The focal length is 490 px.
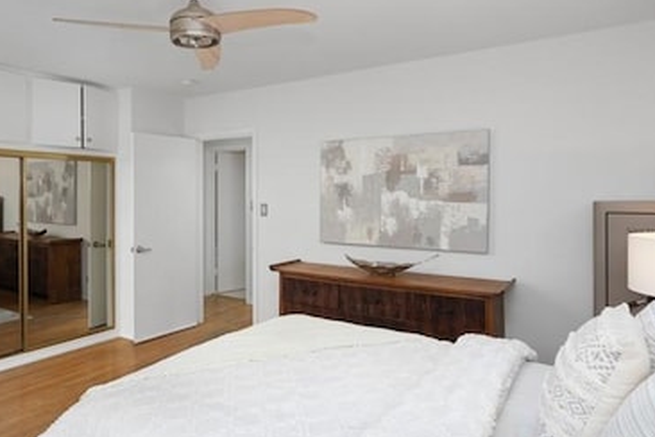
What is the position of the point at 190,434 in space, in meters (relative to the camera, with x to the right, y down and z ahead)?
(-0.41, 0.64, 1.42)

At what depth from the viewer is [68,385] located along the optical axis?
341cm

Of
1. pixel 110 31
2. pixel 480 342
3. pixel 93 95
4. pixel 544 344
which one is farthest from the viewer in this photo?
pixel 93 95

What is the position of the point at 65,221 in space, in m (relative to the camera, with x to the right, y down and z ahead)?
(-2.36, 0.02, 4.14)

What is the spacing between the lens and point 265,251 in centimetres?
468

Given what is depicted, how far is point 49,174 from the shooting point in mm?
4008

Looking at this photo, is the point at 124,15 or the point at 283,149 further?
the point at 283,149

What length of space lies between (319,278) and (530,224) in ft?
5.10

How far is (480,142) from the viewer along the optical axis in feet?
12.0

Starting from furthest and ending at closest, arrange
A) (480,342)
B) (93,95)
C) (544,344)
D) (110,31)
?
(93,95)
(544,344)
(110,31)
(480,342)

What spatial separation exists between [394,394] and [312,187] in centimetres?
283

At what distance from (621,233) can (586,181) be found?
47 centimetres

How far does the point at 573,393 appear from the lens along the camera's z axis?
148 cm

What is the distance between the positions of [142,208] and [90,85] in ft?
4.02

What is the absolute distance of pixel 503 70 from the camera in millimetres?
3597

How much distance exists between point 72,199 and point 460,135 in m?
3.36

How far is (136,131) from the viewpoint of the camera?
4.50 metres

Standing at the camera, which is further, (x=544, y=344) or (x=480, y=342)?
(x=544, y=344)

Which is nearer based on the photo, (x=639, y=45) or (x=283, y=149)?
(x=639, y=45)

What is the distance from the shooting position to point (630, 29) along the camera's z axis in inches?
127

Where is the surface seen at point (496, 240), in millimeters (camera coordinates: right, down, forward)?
(1200, 161, 3652)

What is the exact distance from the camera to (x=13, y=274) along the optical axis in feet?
12.4

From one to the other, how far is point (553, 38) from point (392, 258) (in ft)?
6.35
